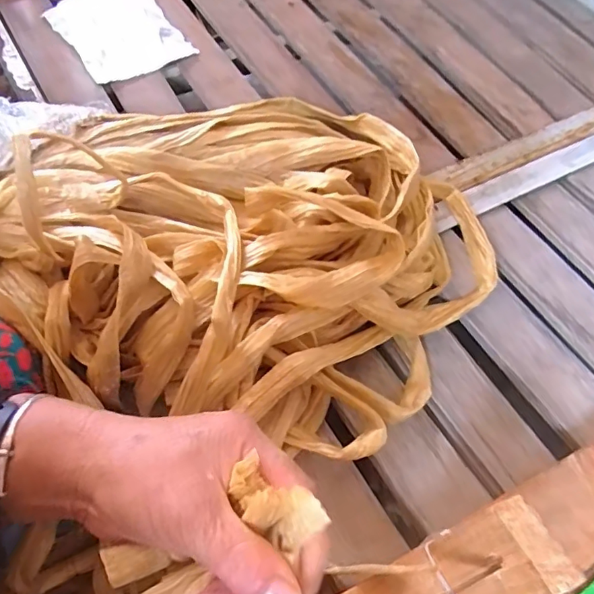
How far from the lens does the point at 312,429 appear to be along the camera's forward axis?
38.4 cm

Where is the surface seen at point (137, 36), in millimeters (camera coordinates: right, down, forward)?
(-184, -297, 577)

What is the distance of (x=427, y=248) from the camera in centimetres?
45.7

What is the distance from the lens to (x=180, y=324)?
373 millimetres

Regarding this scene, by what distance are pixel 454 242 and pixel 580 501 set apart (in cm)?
24.6

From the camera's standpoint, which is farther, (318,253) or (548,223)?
(548,223)

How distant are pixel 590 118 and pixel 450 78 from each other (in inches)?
6.58

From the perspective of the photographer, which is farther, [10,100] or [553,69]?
[553,69]

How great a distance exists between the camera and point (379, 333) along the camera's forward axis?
1.386 ft

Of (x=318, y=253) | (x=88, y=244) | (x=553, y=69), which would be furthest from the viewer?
(x=553, y=69)

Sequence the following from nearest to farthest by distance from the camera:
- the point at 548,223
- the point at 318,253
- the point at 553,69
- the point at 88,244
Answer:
the point at 88,244 < the point at 318,253 < the point at 548,223 < the point at 553,69

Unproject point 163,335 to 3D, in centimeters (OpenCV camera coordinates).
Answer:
(-10.1, 2.9, 37.5)

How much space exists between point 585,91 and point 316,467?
0.599 meters

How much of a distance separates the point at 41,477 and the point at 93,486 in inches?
1.15

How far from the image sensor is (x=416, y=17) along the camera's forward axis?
694 millimetres

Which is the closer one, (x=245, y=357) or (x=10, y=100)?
(x=245, y=357)

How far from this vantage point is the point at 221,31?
0.647 metres

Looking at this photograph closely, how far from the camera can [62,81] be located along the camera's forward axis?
529 mm

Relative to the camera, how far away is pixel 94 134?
0.470m

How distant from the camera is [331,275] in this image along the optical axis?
1.271 ft

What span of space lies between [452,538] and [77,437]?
0.699ft

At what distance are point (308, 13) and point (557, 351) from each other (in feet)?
1.661

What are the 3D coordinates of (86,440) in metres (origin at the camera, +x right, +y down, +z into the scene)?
(-0.098, 0.067, 0.227)
